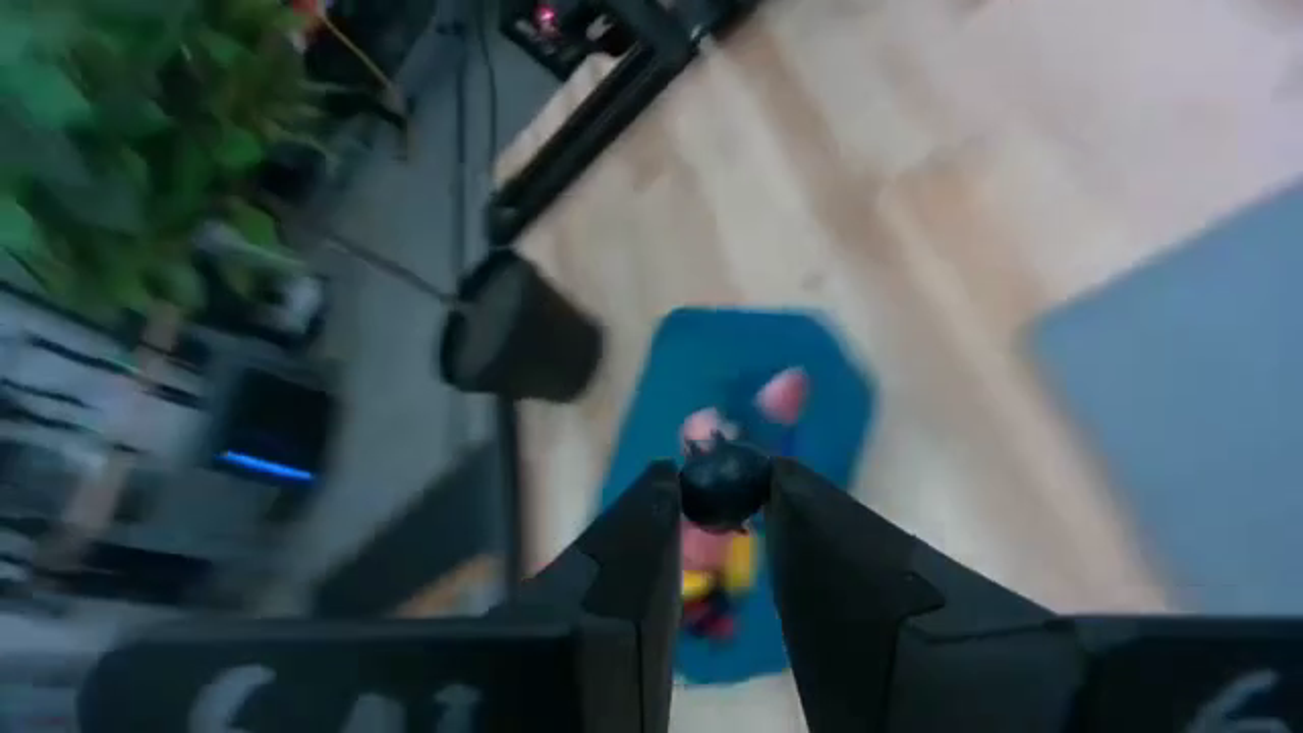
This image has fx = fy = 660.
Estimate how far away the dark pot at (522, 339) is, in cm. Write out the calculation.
Actual size ~ 11.9 cm
Edges: (459, 309), (597, 364)
Size in the image = sqrt((597 - 459)**2 + (364 - 309)**2) = 149 px
Depth = focal length * actual size / size in the image = 660 * 11.9 / 149 = 52.7 cm
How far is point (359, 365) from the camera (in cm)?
359.4
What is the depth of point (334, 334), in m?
4.119
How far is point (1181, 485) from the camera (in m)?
0.254
